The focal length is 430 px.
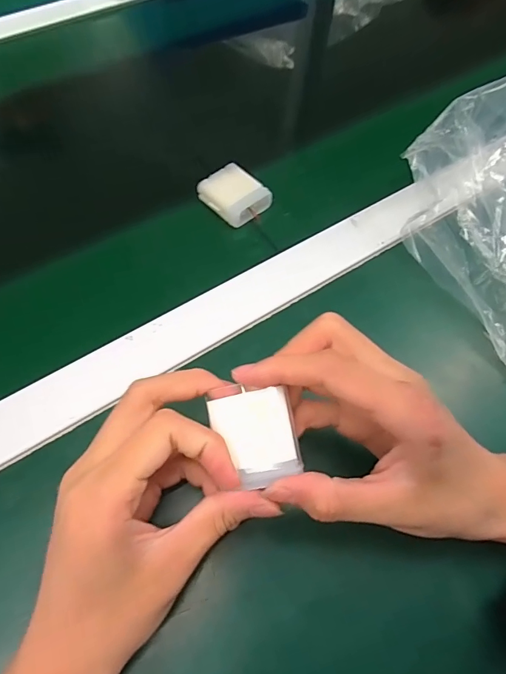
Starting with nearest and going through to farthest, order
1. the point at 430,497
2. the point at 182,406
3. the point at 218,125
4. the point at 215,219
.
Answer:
the point at 430,497
the point at 182,406
the point at 215,219
the point at 218,125

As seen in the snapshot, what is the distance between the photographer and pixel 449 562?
0.818 ft

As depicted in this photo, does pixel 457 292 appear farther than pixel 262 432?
Yes

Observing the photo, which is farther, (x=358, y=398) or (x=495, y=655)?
(x=495, y=655)

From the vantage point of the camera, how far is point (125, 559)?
0.177 m

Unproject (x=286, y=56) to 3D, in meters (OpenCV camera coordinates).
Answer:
(0.061, -0.526, 0.796)

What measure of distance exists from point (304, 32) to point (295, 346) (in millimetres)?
693

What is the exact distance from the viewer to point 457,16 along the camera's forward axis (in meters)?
1.372

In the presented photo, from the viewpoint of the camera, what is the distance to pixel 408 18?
57.14 inches

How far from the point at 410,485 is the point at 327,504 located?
0.040m

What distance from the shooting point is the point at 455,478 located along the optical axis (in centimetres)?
19.7

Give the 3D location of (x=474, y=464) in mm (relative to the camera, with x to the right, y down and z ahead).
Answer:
(106, 61, 207)

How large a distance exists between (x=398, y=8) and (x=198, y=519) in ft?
5.917

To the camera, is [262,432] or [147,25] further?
[147,25]

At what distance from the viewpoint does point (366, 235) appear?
353 mm

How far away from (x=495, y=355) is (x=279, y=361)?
7.58 inches

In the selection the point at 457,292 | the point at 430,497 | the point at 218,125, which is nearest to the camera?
the point at 430,497

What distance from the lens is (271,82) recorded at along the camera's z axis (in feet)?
2.700

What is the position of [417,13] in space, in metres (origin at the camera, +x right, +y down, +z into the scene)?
(0.550, -1.081, 1.429)

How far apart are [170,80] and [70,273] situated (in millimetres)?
549

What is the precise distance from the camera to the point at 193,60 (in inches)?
29.62

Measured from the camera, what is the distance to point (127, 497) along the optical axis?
0.178 metres

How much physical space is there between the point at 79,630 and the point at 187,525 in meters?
0.056
